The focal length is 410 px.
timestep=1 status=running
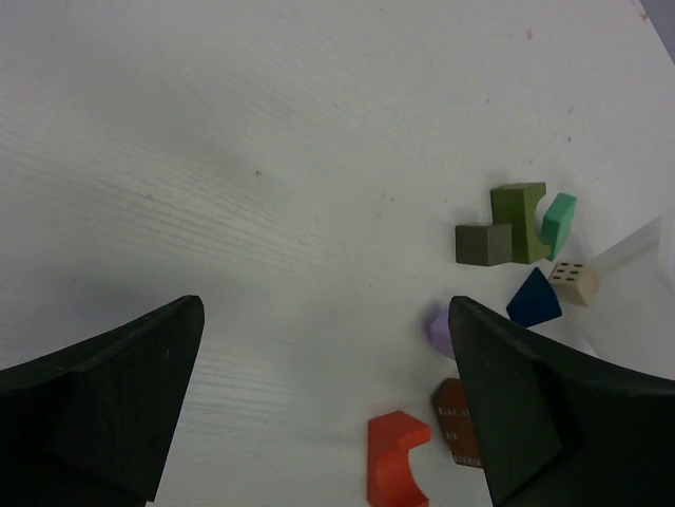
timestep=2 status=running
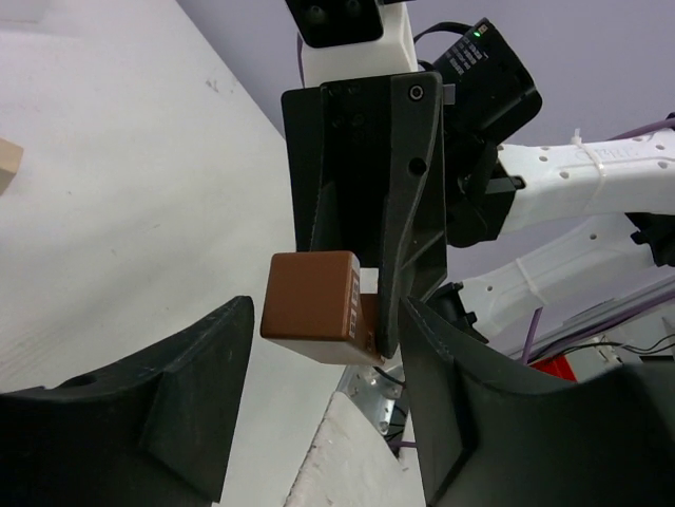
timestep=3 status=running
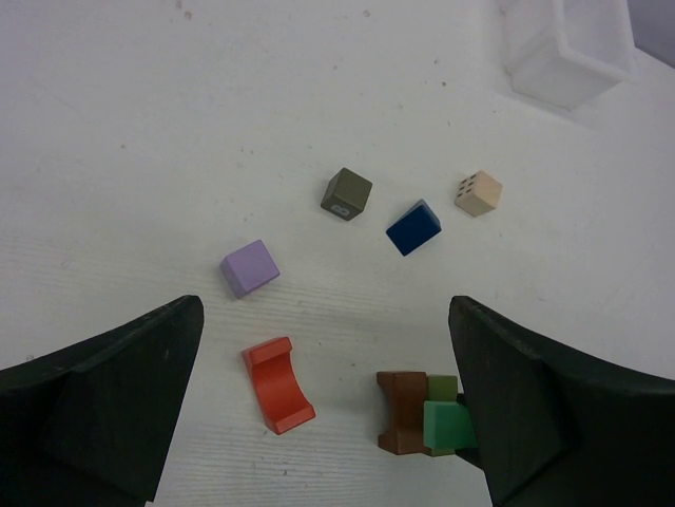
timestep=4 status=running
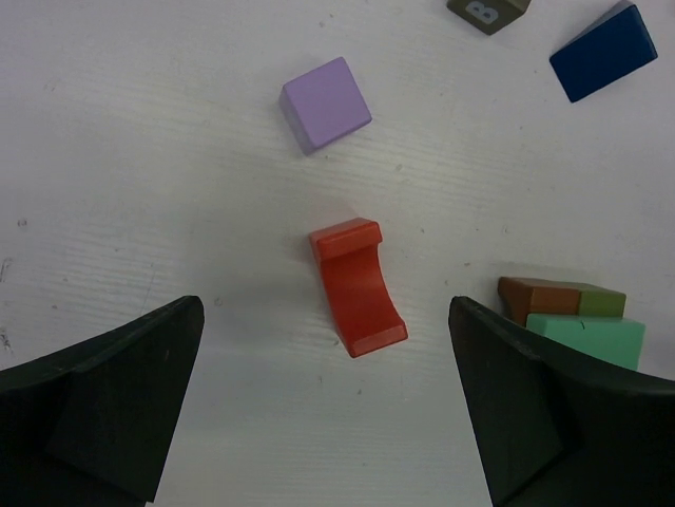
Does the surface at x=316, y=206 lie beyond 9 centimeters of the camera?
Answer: yes
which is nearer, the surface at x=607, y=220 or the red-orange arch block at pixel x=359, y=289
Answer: The red-orange arch block at pixel x=359, y=289 is nearer the lens.
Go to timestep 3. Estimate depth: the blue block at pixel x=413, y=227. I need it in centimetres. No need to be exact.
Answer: About 37 centimeters.
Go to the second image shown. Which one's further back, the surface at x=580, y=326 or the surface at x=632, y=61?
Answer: The surface at x=580, y=326 is farther.
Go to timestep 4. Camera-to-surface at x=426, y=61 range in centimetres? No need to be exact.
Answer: Depth: 21 centimeters.
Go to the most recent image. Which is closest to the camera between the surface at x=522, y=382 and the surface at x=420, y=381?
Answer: The surface at x=522, y=382.
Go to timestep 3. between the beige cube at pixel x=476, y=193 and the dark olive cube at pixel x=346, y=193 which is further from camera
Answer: My answer is the beige cube.
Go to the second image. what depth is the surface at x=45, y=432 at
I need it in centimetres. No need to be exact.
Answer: That's 6 centimeters.
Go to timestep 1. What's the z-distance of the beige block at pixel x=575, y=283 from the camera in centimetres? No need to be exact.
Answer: 36 centimeters or so.
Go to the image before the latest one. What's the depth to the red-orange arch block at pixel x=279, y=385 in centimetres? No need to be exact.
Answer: It's roughly 30 centimeters from the lens.
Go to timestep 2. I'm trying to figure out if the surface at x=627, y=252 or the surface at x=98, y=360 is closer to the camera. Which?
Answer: the surface at x=98, y=360
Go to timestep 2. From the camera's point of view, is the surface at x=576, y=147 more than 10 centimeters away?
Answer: yes
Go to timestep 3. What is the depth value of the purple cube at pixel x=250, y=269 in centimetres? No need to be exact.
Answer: Approximately 29 centimeters.
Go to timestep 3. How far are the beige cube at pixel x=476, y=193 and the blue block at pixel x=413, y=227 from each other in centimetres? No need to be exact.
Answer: It comes to 8 centimeters.
